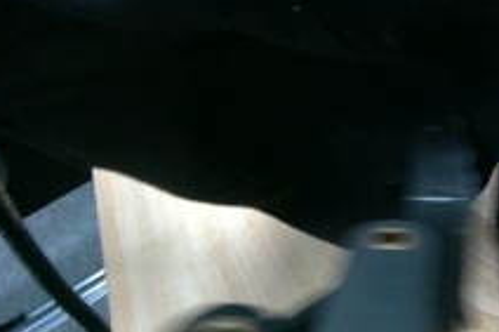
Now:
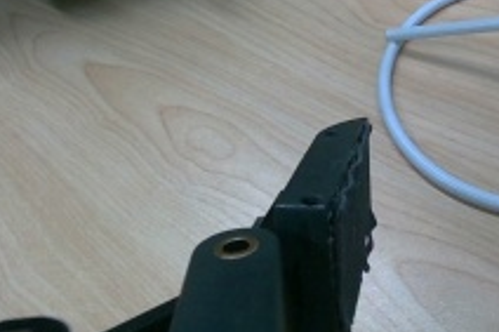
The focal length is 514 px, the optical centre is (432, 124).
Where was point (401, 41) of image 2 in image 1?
out of view
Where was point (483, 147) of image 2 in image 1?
out of view
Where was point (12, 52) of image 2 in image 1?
hidden
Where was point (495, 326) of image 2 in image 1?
out of view
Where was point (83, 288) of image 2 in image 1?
out of view
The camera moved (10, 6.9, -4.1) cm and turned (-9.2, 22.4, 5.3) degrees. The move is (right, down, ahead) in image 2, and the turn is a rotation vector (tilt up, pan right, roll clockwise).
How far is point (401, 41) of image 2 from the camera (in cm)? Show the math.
Same point in image 1: out of view, so can't triangulate
Depth ≈ 22.8 cm
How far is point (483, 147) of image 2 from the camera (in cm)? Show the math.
Same point in image 1: out of view, so can't triangulate
Depth ≈ 19.3 cm
